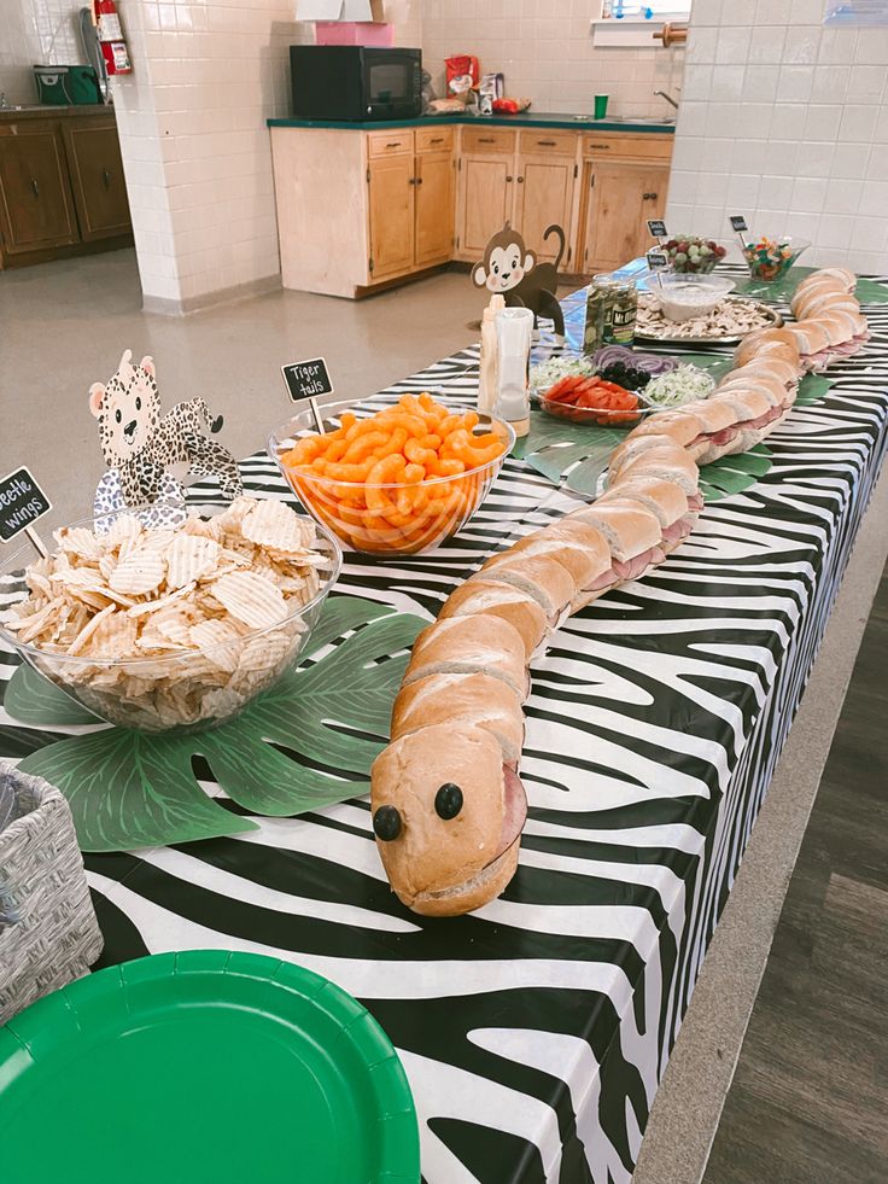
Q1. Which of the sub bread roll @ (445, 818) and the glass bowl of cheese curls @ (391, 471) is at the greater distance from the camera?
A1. The glass bowl of cheese curls

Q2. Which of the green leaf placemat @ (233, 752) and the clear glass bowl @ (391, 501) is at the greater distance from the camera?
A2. The clear glass bowl

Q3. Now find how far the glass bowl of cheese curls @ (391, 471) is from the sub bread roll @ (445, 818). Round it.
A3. 52 centimeters

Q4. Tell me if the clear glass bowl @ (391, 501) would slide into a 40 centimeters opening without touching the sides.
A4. Yes

